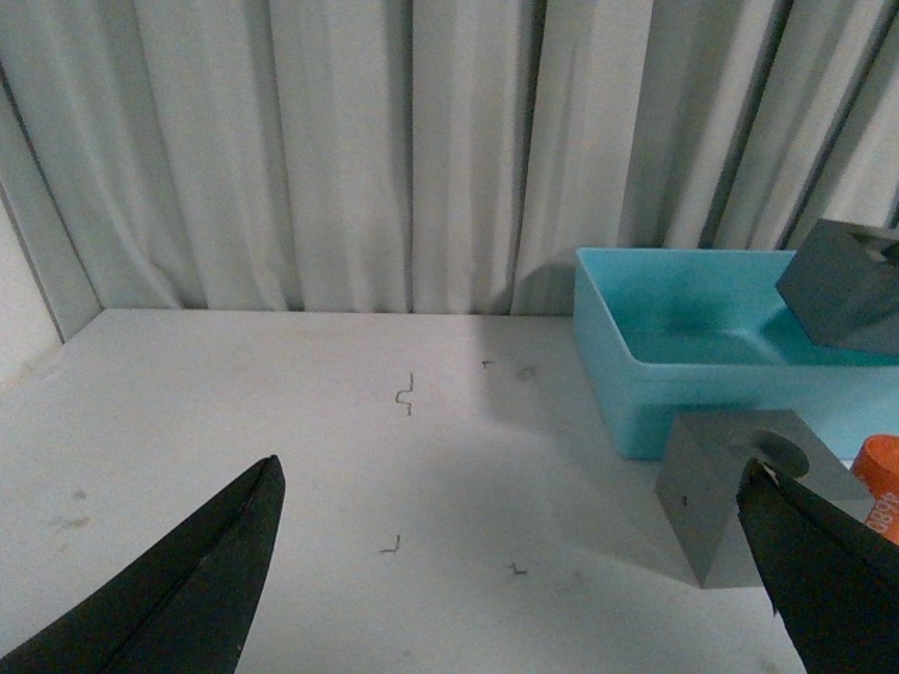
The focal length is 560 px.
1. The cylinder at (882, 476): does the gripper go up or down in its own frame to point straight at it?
down
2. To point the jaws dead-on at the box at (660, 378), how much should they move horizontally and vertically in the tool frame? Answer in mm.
right 152; down 165
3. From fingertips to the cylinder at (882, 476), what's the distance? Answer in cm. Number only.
38
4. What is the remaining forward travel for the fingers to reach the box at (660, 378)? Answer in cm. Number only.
28
